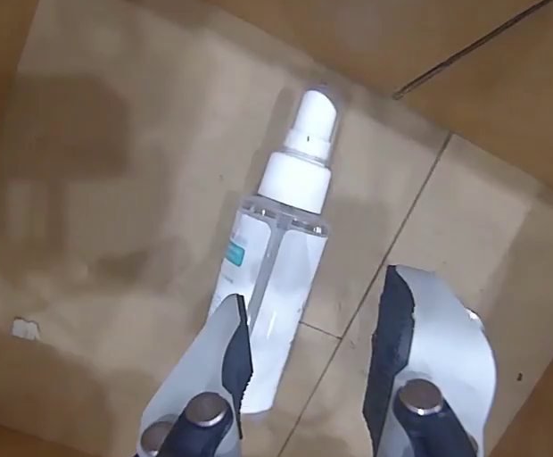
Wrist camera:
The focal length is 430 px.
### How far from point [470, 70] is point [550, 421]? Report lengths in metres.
Close to 0.173 m.

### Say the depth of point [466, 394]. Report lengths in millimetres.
Roughly 85 mm from the viewpoint.

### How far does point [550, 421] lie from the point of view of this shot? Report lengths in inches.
7.4 in or so.

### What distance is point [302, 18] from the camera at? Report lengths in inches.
Point [302, 18] sits about 6.2 in away.

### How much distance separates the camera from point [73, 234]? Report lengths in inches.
Maybe 7.9 in.

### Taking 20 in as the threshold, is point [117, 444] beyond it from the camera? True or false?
false

